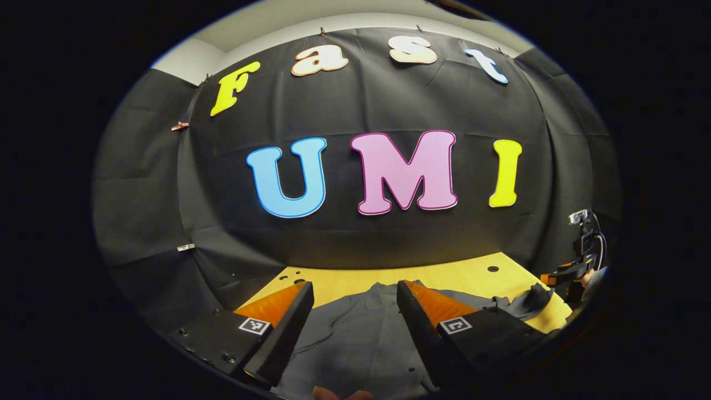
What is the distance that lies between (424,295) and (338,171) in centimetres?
54.4

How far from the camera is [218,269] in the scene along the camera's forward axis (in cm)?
66.8

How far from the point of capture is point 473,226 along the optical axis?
598mm

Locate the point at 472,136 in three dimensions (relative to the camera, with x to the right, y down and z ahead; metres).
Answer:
(0.426, -0.276, 0.497)

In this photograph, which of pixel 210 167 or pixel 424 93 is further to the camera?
pixel 210 167

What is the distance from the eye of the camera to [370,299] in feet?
1.784

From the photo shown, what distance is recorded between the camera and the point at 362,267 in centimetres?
74.5

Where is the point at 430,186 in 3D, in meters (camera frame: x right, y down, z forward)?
(0.258, -0.067, 0.567)

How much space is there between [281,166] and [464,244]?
2.665 ft

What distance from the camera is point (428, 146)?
528 mm

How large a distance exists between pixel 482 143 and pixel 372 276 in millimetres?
751

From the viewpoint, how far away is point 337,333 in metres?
0.374

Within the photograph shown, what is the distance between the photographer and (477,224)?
59.3 cm

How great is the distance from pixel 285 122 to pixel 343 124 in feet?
0.724

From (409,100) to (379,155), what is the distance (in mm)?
256

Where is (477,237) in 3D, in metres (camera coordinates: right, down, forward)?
(0.520, 0.159, 0.612)

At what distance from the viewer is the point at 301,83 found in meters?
0.516

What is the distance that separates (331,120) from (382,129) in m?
0.178

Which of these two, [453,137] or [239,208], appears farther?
[239,208]

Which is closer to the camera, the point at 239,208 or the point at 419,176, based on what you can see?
the point at 419,176

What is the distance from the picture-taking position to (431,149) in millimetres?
529
